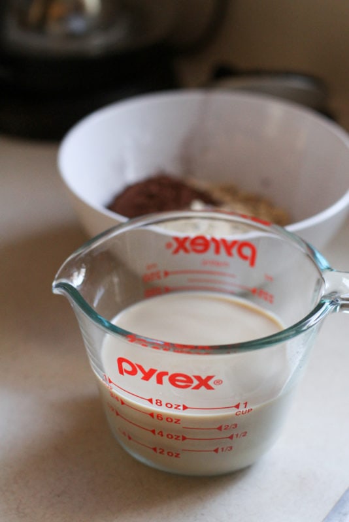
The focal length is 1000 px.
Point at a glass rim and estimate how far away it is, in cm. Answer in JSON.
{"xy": [193, 348], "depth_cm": 35.1}
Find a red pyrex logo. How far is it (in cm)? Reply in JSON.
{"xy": [163, 375], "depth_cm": 36.9}
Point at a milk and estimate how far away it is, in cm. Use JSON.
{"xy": [195, 384], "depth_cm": 36.9}
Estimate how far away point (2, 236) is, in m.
0.540
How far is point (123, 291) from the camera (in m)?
0.446
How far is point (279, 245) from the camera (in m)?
0.427
